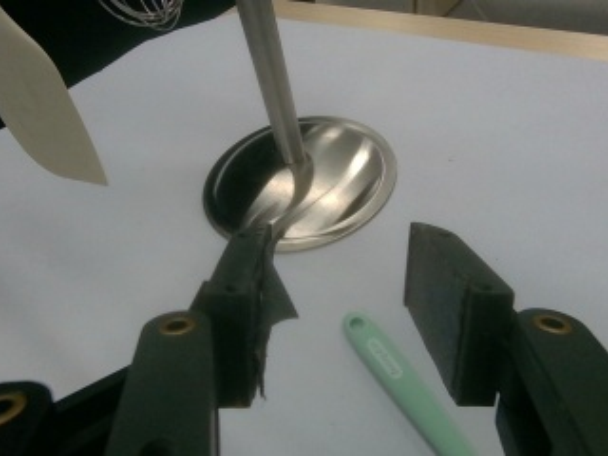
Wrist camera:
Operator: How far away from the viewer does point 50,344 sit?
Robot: 25.9 centimeters.
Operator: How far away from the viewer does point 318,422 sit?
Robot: 19.9 centimeters.
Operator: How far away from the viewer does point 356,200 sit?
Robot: 28.4 centimeters.
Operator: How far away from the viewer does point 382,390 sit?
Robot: 20.2 centimeters.
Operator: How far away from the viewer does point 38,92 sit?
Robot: 15.5 centimeters.
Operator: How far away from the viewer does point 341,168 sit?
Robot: 30.5 centimeters.
